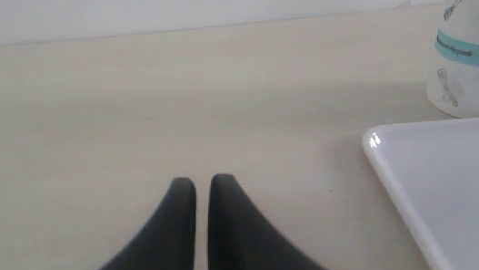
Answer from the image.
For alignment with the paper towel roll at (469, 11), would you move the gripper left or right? Right!
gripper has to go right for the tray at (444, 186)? yes
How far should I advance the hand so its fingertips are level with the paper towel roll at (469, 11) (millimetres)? Something like 297 millimetres.
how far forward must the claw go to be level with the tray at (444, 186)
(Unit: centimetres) 20.9 centimetres along the approach axis.
